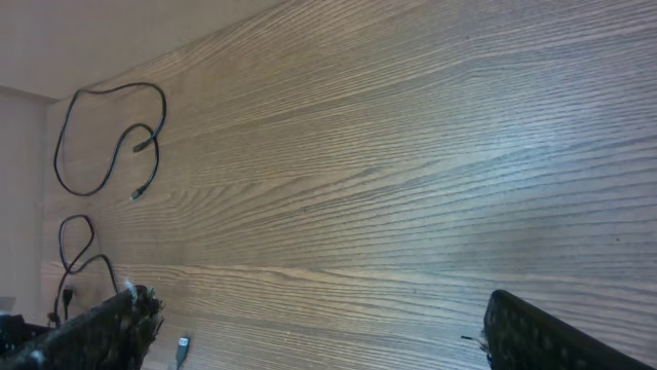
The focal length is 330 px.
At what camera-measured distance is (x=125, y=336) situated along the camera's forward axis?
0.078m

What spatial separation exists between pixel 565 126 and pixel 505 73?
0.077 m

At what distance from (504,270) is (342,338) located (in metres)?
0.201

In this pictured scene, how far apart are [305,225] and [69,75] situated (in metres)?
0.625

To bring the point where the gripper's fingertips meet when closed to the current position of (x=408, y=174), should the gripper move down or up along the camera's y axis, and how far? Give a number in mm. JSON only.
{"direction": "up", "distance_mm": 46}

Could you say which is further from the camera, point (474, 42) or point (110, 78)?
point (110, 78)

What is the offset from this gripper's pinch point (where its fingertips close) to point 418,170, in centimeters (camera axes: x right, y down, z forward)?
(10.4, -5.0, 27.7)

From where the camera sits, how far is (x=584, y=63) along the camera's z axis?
305 mm

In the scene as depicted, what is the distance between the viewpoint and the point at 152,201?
0.593 metres

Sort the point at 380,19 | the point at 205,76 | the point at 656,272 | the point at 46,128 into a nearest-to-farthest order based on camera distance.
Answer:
1. the point at 656,272
2. the point at 380,19
3. the point at 205,76
4. the point at 46,128

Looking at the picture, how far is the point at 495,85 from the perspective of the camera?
1.114ft

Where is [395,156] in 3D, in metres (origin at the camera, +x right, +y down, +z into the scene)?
(0.081, -0.031, 0.385)

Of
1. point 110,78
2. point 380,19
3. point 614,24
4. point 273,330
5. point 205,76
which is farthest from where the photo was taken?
point 110,78

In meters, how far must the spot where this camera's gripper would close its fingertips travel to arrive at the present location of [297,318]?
0.368

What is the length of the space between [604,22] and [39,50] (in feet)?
2.688

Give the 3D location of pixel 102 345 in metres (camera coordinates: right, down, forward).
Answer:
(-0.047, 0.034, 0.070)

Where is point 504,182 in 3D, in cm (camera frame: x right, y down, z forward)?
(17.8, -0.1, 32.9)

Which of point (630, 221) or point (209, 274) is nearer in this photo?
point (630, 221)

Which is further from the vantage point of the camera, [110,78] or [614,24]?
[110,78]

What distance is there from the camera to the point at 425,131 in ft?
1.217

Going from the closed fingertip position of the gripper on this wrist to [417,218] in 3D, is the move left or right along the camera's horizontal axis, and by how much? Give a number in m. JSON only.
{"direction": "right", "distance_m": 0.102}

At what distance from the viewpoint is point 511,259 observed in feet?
1.055

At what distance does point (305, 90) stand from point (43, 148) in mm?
760

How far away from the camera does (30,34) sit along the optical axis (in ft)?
1.766

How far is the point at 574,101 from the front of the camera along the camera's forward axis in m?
0.306

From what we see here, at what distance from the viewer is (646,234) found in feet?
0.907

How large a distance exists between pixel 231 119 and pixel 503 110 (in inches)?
14.64
